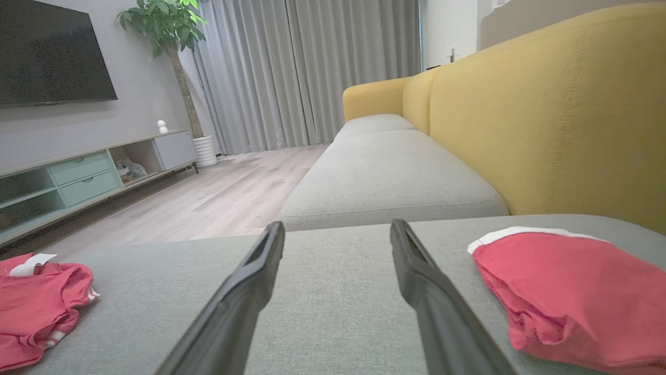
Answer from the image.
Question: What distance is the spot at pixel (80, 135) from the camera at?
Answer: 82.7 in

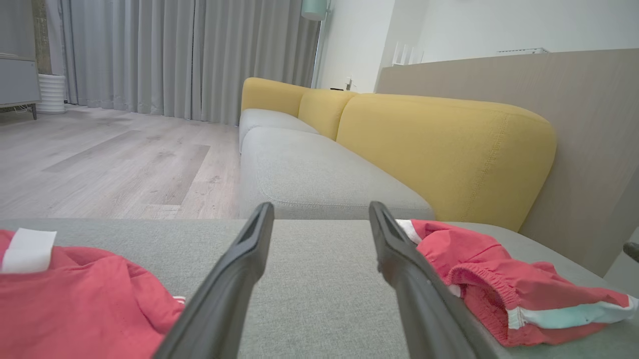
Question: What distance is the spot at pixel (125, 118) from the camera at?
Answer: 98.3 in

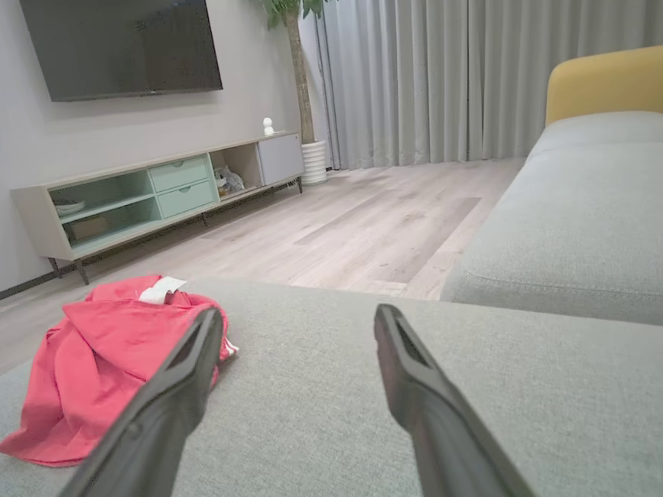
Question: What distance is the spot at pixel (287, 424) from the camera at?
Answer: 10.1 in

